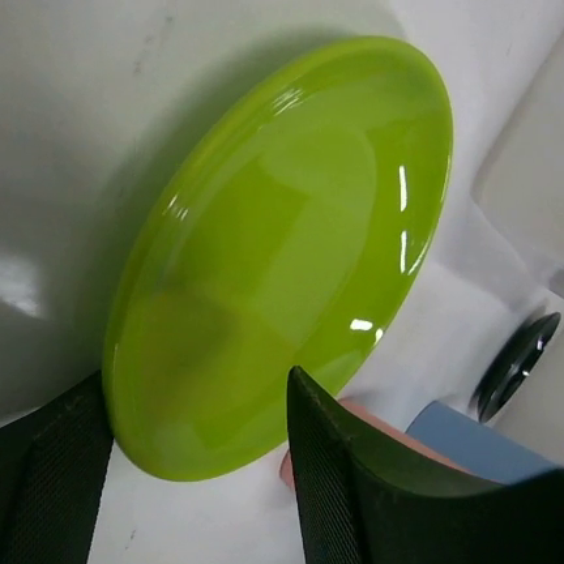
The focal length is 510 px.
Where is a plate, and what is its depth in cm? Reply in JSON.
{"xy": [276, 259], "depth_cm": 16.5}
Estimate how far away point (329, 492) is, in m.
0.089
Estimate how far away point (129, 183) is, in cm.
12.1
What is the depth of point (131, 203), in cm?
12.4
